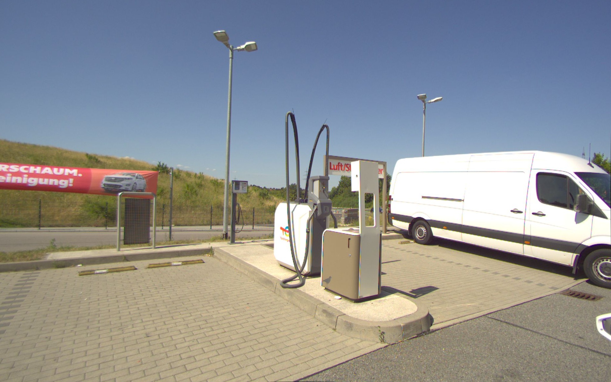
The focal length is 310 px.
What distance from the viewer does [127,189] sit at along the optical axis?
7.77 metres

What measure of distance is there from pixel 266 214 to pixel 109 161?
19.0 meters

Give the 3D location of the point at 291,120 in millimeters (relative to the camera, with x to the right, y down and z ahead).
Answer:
(-267, -1137, 5090)

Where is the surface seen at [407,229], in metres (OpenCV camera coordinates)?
(3.18, 1.09, 10.01)

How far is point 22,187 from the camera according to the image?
6.56m

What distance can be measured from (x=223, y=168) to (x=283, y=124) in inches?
148

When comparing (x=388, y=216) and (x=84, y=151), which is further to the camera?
(x=84, y=151)

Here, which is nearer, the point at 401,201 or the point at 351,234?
the point at 351,234

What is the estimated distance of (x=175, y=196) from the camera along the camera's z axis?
2996cm

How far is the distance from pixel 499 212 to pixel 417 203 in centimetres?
247

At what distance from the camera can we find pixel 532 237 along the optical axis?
674 centimetres

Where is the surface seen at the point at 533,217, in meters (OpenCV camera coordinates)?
(4.83, 0.50, 6.71)

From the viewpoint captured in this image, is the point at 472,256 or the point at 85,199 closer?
the point at 472,256

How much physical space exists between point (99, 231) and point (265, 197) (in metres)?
31.9

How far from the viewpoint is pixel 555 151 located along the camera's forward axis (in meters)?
6.95

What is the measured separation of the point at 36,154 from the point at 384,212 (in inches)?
1464

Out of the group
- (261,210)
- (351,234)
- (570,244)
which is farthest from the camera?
(261,210)

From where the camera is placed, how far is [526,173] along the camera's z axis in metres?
6.92

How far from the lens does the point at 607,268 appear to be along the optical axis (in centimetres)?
567

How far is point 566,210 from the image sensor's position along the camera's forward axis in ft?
19.9

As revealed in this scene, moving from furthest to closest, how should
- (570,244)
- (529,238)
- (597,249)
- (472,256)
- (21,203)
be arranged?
(21,203) → (472,256) → (529,238) → (570,244) → (597,249)

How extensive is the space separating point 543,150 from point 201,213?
89.1 ft

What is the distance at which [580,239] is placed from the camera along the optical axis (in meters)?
5.99
